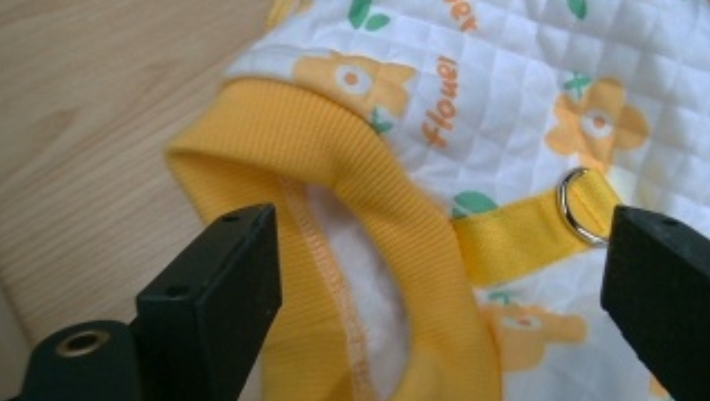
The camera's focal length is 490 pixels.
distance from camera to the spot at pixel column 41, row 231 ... 159 mm
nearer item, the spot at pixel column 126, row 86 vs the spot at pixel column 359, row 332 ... The spot at pixel column 359, row 332
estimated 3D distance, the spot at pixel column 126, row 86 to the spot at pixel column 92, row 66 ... 16 mm
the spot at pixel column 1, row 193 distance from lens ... 165 mm
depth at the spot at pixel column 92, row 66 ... 183 mm
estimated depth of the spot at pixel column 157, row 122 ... 172 mm
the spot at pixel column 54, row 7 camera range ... 194 mm
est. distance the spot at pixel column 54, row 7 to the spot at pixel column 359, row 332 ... 169 mm
